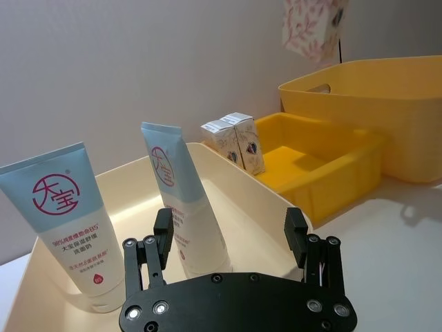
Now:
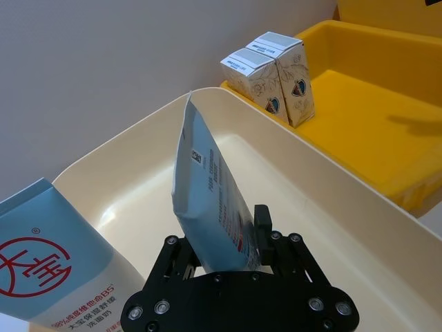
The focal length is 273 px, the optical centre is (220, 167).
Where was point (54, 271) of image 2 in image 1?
[68, 202]
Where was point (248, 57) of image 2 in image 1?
[218, 123]
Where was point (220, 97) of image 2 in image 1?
[198, 149]
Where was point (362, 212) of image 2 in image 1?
[267, 209]
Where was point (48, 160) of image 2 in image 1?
hidden
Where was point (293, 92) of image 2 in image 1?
[247, 150]
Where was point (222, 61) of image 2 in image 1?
[201, 126]
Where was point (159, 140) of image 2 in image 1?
[149, 176]
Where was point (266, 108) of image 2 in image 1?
[227, 158]
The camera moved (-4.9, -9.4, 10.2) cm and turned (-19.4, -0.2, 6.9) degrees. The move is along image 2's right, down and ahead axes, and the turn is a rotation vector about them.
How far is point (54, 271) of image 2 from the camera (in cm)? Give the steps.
In image 1: (68, 202)
Lens distortion: small
With the camera's turn undone = (68, 202) rotated by (19.4, 0.2, -6.9) degrees = (68, 127)
Parallax in y = 127 - 271 = -144 px
Pixels from centre = 127 - 167 = -40 px
Depth = (focal length * move down - pixels from centre * move ahead) / parallax = (273 * (-9.4) - (-40) * 10.2) / (-144) = (-2566.2 - (-408)) / (-144) = -2158.2 / (-144) = 15.0 cm
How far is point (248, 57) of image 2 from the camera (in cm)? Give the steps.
In image 1: (218, 123)
Lens distortion: small
With the camera's turn undone = (218, 123) rotated by (19.4, 0.2, -6.9) degrees = (207, 19)
Parallax in x = 207 - 248 = -41 px
Pixels from centre = 207 - 220 = -13 px
Depth = (focal length * move right - pixels from centre * move ahead) / parallax = (273 * (-4.9) - (-13) * 10.2) / (-41) = (-1337.7 - (-132.6)) / (-41) = -1205.1 / (-41) = 29.4 cm
